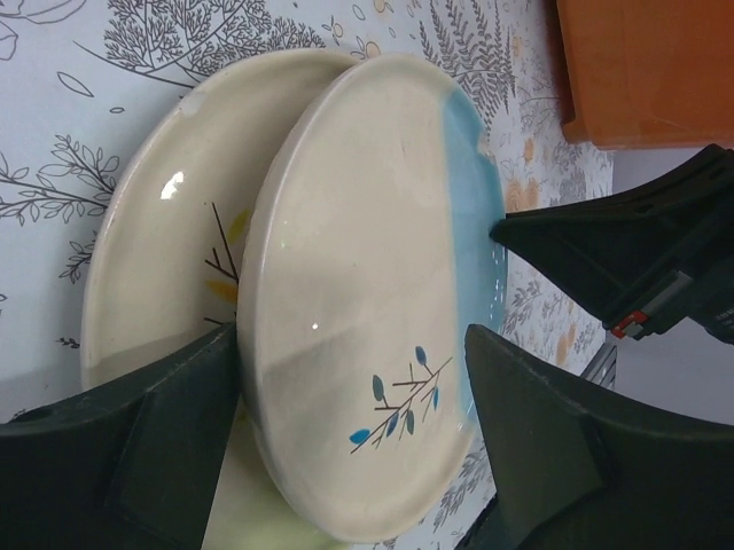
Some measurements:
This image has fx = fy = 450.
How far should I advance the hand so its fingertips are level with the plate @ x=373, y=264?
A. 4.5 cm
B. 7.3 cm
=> A.
